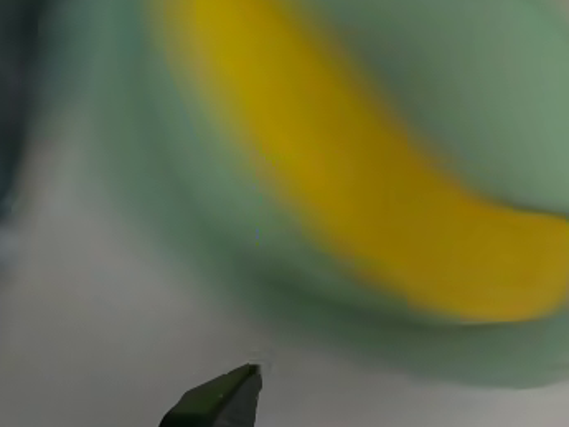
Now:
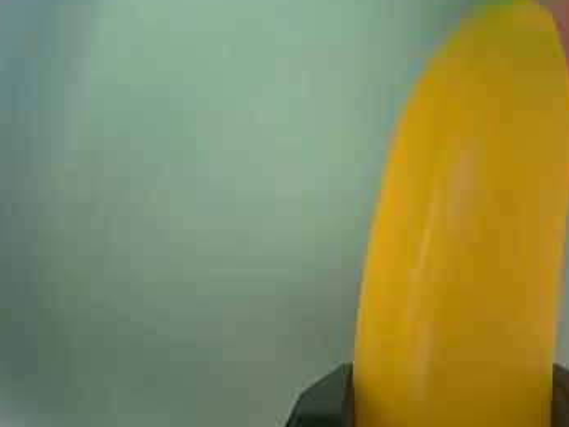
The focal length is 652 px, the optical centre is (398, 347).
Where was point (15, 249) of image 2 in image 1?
[162, 161]
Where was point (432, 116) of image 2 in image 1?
out of view
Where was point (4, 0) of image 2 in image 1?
out of view
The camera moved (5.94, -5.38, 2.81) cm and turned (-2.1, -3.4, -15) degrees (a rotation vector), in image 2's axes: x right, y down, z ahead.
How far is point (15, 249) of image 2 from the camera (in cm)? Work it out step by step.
Match in image 1: (162, 161)
Lens distortion: small
Corrected for the turn = (162, 161) rotated by (2.1, 3.4, 15) degrees = (260, 89)
Shift in x = 260 - 15 = 245 px
Pixels from centre = 260 - 398 = -138 px
Depth = (focal length * move right - pixels from centre * move ahead) / shift = (652 * 5.94 - (-138) * 2.81) / 245 = (3872.88 - (-387.78)) / 245 = 4260.66 / 245 = 17.4 cm
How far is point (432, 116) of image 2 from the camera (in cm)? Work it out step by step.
Match in image 1: out of view, so can't triangulate
Estimated depth ~ 10.7 cm
